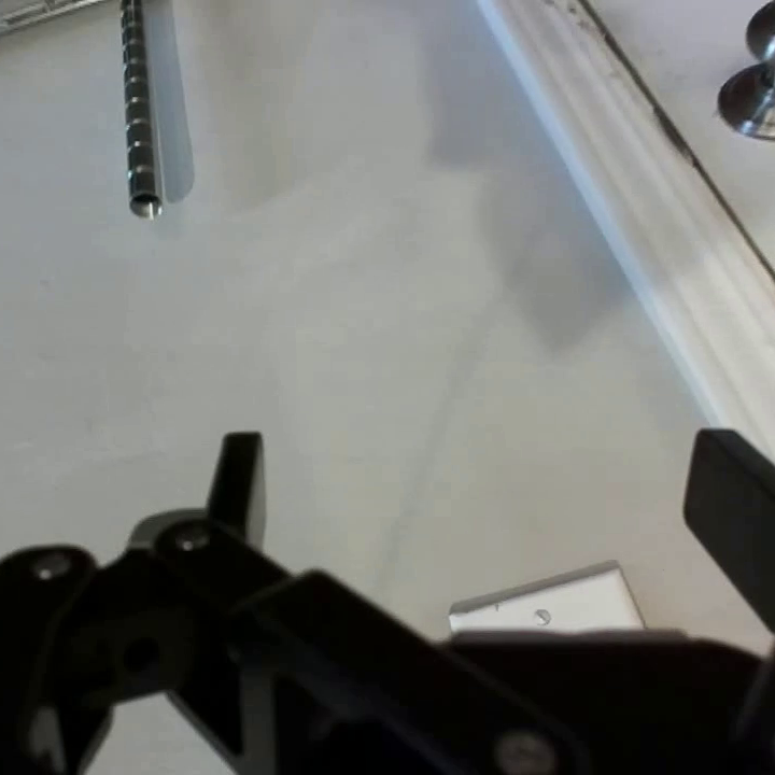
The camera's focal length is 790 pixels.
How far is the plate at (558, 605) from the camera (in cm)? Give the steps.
True size ≈ 7.9 cm
Edge pixels: (456, 603), (632, 596)
Size in pixels = √((632 − 456)² + (603 − 596)²) = 176 px
Depth = focal length × true size ÷ size in pixels = 790 × 7.9 ÷ 176 = 35.5 cm
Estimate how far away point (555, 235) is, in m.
0.47
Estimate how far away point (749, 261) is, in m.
0.43
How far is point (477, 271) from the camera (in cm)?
47.4
